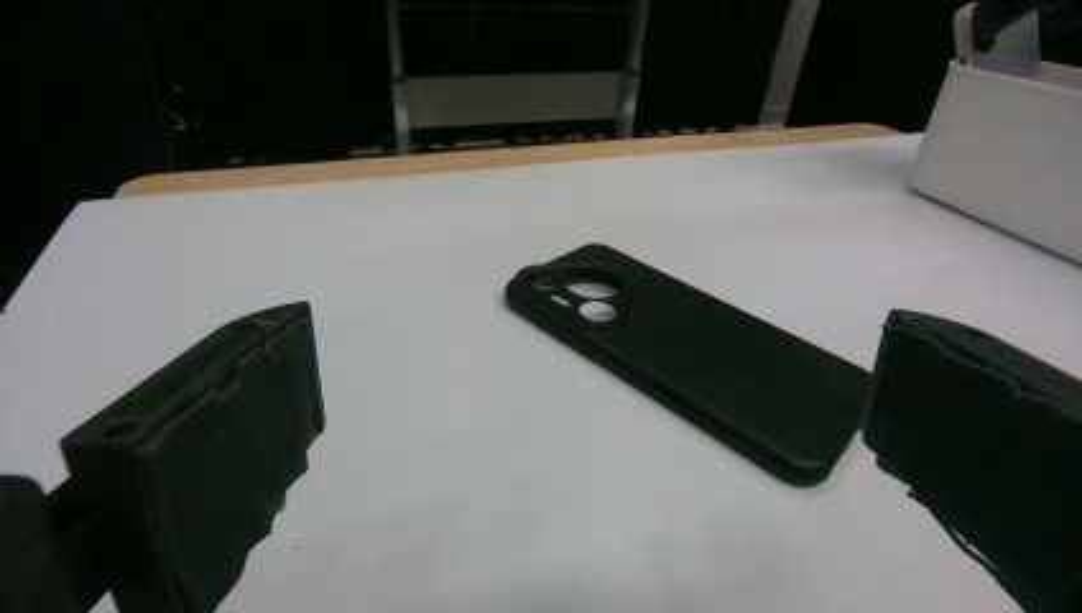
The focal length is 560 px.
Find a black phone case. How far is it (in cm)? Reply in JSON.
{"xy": [748, 381], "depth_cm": 22.7}
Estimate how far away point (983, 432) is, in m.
0.07
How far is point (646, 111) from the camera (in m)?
2.40
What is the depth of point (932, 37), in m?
1.11
